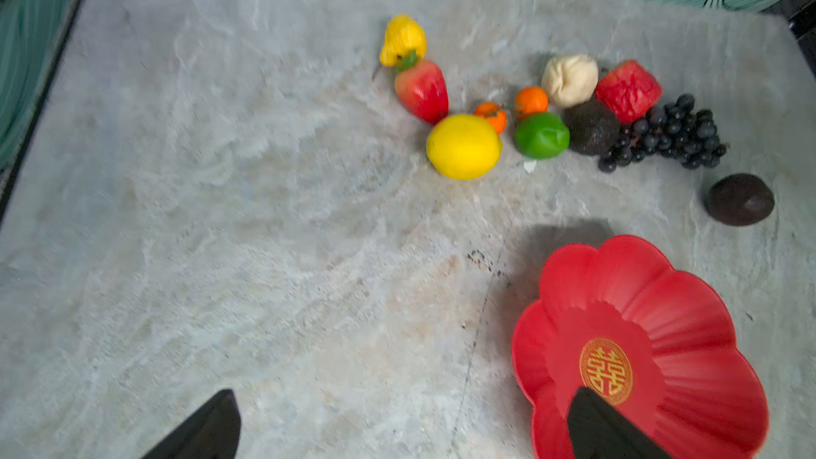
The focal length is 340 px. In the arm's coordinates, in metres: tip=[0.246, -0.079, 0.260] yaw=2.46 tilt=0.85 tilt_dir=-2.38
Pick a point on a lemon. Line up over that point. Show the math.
Lemon: at (463, 139)
Where the gripper would land: (363, 367)
Offset right in the picture ≈ 0.098 m
Offset up in the picture ≈ 0.211 m
Picture right, in the arm's axes = (cos(yaw), sin(yaw)) = (cos(2.46), sin(2.46)) = (-0.777, 0.630)
Picture up, in the arm's axes = (-sin(yaw), cos(yaw)) = (-0.630, -0.777)
Move = offset right × picture right + offset up × picture up = 0.098 × (-0.777, 0.630) + 0.211 × (-0.630, -0.777) = (-0.209, -0.102) m
Goal = tip + move = (0.246, -0.079) + (-0.209, -0.102) = (0.037, -0.181) m
Distance to move = √((-0.209)² + (-0.102)²) = 0.233 m
Lined up before moving (within 0.02 m)? 0.233 ≥ 0.02, so no
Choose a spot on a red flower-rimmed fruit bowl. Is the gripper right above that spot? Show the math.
Red flower-rimmed fruit bowl: at (626, 327)
Where the gripper would land: (363, 367)
Offset right in the picture ≈ 0.291 m
Offset up in the picture ≈ 0.033 m
Picture right, in the arm's axes = (cos(yaw), sin(yaw)) = (cos(2.46), sin(2.46)) = (-0.777, 0.630)
Picture up, in the arm's axes = (-sin(yaw), cos(yaw)) = (-0.630, -0.777)
Move = offset right × picture right + offset up × picture up = 0.291 × (-0.777, 0.630) + 0.033 × (-0.630, -0.777) = (-0.247, 0.158) m
Goal = tip + move = (0.246, -0.079) + (-0.247, 0.158) = (-0.001, 0.079) m
Distance to move = √((-0.247)² + 0.158²) = 0.293 m
Lined up (within 0.02 m)? 0.293 ≥ 0.02, so no
